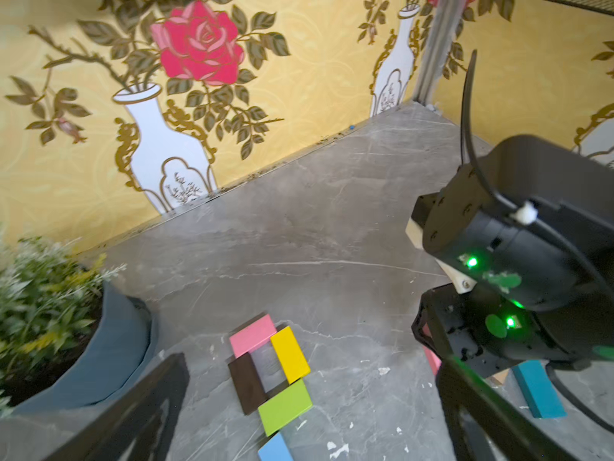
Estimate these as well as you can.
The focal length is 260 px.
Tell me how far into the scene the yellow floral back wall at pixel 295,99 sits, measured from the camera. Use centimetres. 52.3 cm
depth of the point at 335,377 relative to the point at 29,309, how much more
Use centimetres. 10.4 cm
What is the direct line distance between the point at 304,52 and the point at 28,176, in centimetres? 47.1 cm
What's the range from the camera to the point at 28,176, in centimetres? 36.1 cm
